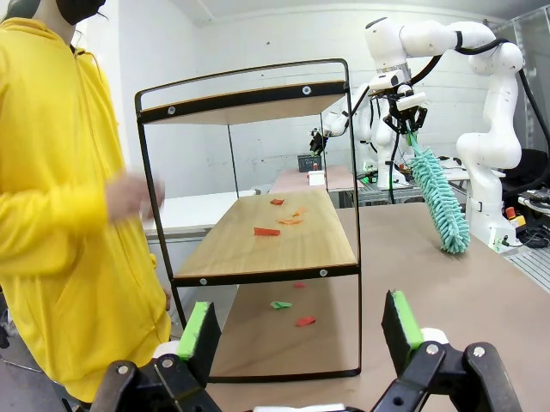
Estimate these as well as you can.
real distance the shelf at <258, 257> to point <421, 383> (centimeters):
28
point <86, 38> distance to camera (centimeters):
135
estimated 3D distance, point <46, 207> to point <86, 38> (centimeters):
162
point <46, 207> distance to camera (centimeters):
33
